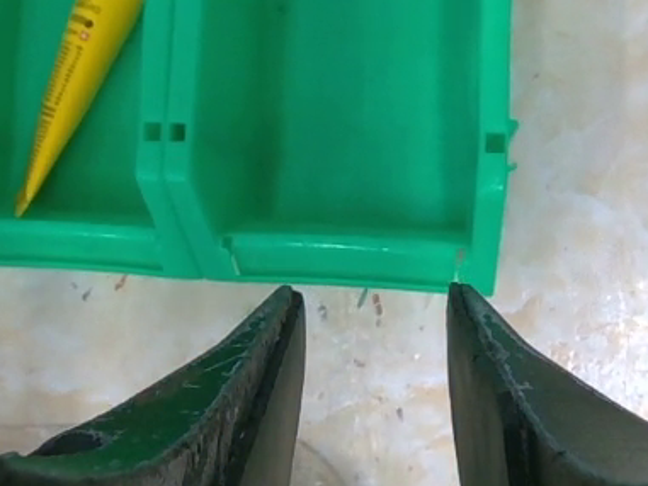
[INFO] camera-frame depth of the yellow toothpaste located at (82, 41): 0.321 metres
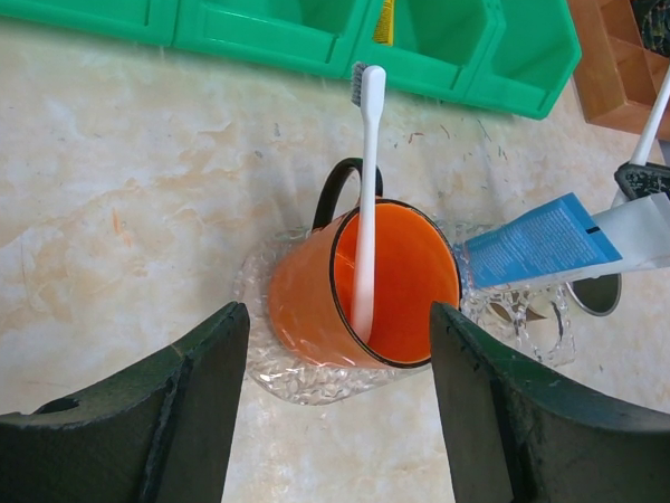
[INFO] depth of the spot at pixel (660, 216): 0.244 metres
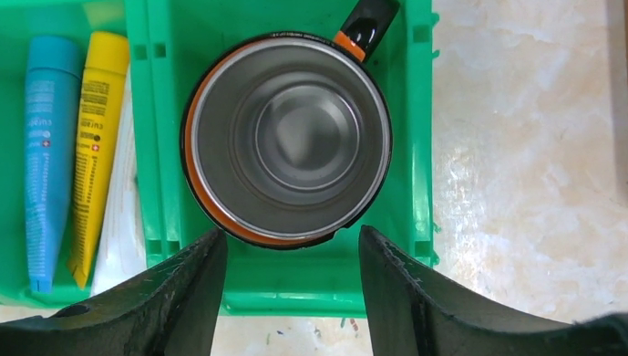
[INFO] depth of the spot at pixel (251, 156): 0.174 metres
